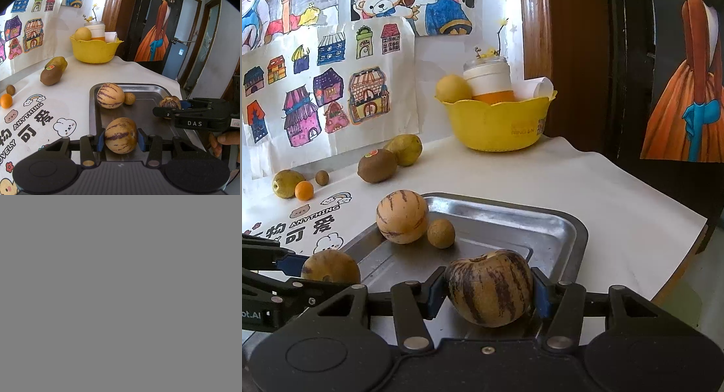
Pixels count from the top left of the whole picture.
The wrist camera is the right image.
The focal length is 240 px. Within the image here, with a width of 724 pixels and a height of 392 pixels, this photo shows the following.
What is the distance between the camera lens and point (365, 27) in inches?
13.18

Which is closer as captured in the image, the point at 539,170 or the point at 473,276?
the point at 473,276

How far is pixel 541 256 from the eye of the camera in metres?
0.19

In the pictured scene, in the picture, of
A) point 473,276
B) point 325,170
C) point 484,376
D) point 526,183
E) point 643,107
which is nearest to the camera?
point 484,376

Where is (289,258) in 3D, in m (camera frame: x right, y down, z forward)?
(-0.163, 0.048, 0.153)

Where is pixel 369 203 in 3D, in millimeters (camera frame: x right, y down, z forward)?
(-152, 8, 305)

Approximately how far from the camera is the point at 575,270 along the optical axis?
6.05 inches

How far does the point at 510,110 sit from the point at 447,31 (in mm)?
256

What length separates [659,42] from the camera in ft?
1.43

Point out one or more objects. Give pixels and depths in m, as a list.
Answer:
- darker striped melon [490,287]: 0.106 m

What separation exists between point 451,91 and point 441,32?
18.4 centimetres

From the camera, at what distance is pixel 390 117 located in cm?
44.3

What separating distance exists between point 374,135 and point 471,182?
0.25 meters

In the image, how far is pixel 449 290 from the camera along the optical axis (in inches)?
4.59

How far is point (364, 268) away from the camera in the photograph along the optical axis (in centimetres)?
20.0

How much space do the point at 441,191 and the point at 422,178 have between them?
0.179 feet

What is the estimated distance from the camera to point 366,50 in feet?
1.18

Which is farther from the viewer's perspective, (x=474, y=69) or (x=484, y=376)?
(x=474, y=69)
